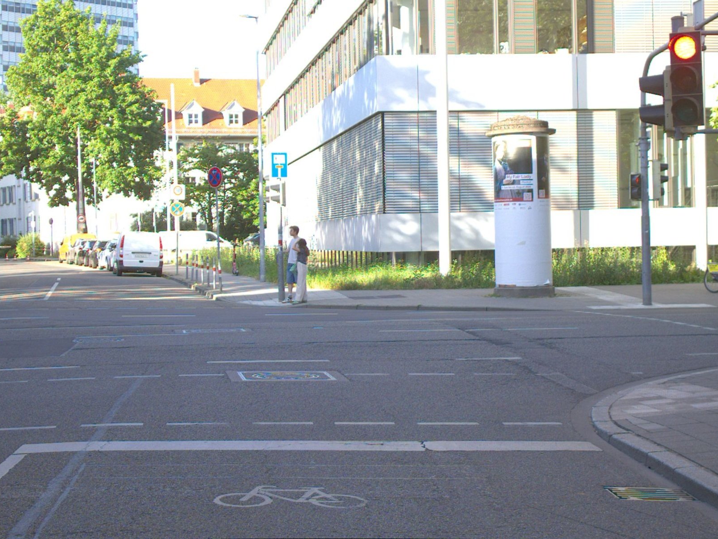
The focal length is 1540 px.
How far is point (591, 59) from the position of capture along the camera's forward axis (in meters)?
47.6

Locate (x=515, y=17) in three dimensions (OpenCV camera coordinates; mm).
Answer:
(5314, -8506, 52301)

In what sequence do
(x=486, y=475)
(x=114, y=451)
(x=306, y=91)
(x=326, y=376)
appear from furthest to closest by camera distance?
(x=306, y=91) → (x=326, y=376) → (x=114, y=451) → (x=486, y=475)

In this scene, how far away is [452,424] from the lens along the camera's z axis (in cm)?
1280

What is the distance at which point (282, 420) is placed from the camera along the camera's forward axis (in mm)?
13116

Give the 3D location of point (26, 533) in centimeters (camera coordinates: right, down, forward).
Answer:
(-175, 138, 806)

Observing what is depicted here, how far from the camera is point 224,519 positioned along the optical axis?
8606 millimetres

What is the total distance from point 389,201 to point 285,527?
134ft

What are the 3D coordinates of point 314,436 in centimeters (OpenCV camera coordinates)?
(-35, 130, 1199)

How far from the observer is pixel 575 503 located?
932 centimetres

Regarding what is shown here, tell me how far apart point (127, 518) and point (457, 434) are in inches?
168

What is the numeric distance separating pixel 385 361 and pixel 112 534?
35.2 feet

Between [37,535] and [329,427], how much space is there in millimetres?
4809

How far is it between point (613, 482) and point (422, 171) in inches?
1472

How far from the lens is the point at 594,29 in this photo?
49.6 m

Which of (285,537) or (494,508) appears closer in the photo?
(285,537)

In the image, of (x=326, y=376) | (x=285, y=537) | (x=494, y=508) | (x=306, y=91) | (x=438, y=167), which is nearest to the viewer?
(x=285, y=537)

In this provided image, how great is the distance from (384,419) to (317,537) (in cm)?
511

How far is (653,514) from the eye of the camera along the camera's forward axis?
8.95 m

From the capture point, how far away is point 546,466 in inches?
425

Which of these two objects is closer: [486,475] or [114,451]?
[486,475]

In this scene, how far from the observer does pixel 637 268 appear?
40.4 meters

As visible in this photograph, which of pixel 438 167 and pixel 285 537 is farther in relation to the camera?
pixel 438 167
